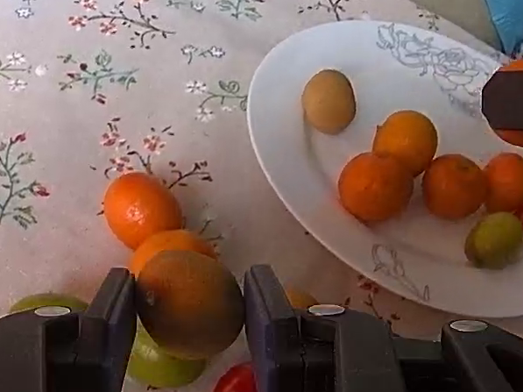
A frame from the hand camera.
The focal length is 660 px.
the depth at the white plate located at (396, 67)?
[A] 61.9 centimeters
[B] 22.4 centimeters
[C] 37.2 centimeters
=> C
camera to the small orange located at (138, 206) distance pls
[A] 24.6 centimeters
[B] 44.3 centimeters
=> A
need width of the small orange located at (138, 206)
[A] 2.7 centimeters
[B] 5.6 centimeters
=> A
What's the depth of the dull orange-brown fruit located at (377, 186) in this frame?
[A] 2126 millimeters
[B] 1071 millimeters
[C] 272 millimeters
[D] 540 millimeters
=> C
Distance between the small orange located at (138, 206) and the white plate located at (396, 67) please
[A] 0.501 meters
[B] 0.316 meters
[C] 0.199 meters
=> C
